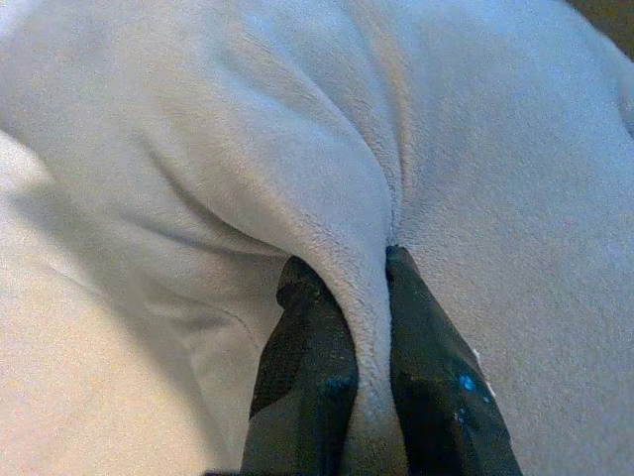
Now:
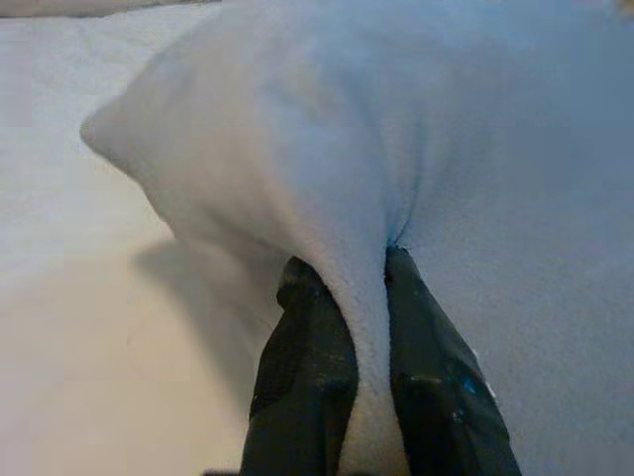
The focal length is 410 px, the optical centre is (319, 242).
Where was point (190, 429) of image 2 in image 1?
out of view
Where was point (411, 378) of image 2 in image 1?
on the gripper
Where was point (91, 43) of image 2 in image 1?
out of view
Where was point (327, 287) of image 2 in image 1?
moved
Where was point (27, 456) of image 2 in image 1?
out of view
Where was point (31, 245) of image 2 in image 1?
out of view
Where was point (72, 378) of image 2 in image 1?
out of view
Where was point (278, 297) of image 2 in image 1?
on the gripper
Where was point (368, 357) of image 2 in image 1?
moved
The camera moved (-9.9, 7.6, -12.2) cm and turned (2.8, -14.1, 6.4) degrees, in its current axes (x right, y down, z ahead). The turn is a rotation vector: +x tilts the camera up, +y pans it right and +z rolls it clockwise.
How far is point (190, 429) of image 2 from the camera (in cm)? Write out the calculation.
In image 1: out of view, so can't triangulate
Estimated depth ≈ 26.0 cm
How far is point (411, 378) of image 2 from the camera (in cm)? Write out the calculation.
In image 1: it moves with the camera, so can't triangulate
Estimated depth ≈ 5.9 cm
